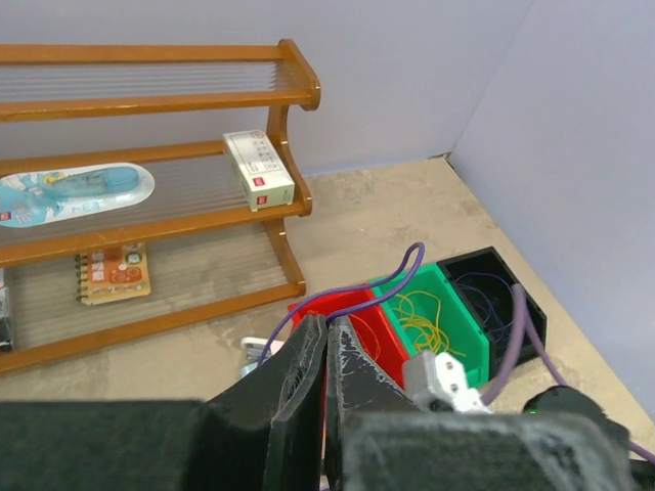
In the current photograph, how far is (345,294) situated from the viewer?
1.950ft

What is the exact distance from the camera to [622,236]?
69.0 centimetres

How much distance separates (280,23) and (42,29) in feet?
0.872

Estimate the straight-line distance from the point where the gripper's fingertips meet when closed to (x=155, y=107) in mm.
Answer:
352

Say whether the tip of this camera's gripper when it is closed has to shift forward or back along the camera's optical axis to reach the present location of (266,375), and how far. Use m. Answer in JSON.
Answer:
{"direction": "back", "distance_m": 0.058}

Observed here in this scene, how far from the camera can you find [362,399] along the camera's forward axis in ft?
0.253

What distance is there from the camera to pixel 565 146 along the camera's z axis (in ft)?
2.452

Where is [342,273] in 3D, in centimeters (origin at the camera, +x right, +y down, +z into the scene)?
(2.5, 4.6, 70.9)

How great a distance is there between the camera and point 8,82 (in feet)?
1.371

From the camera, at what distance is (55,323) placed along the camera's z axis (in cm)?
56.5

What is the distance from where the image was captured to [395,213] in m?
0.822

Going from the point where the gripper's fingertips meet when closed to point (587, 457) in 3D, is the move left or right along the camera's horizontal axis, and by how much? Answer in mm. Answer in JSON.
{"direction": "right", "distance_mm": 18}

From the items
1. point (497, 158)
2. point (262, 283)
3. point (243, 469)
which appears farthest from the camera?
point (497, 158)

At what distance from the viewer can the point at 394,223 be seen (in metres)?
0.806

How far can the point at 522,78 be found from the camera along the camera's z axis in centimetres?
79.3

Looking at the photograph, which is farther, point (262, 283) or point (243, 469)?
point (262, 283)

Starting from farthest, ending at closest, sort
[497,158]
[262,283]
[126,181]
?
[497,158]
[262,283]
[126,181]

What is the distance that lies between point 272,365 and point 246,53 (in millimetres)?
488

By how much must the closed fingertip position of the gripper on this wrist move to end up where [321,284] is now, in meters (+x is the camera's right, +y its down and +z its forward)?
(-0.008, 0.035, 0.540)

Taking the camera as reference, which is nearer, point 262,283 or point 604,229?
point 262,283

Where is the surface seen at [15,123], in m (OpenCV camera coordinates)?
(-0.353, -0.138, 0.515)

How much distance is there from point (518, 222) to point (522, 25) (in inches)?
14.34

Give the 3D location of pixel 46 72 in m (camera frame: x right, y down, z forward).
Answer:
(-0.267, -0.165, 0.432)

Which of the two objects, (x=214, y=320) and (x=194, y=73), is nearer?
(x=194, y=73)

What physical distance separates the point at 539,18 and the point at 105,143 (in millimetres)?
718

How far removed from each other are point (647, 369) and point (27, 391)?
894mm

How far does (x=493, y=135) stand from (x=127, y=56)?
68.8 cm
